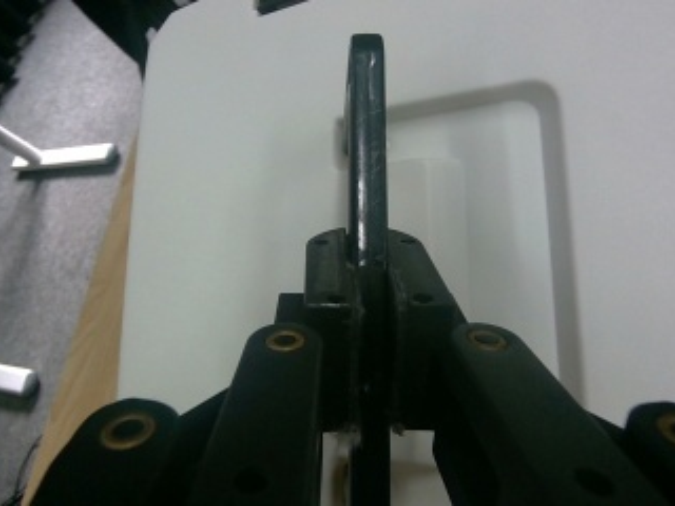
**what is distance of the point at x=15, y=393 to the camera
Report lengths in feet. Roughly is fine. Reply in plain English.**
Roughly 4 feet from the viewpoint.

**Distance, the point at x=378, y=401 to the point at x=5, y=91? Report lengths in feet. Roughly is fine. Reply in plain English.**
Best guess: 8 feet.

**What's the straight distance from the point at x=15, y=393 over to the point at x=91, y=211? Report lengths in feet. Roughly is fine. Reply in plain English.**
I'd say 2 feet.

**In this image, which is closer: the point at x=121, y=91 or the point at x=43, y=405? Reply in plain English.**
Pretty sure it's the point at x=43, y=405.

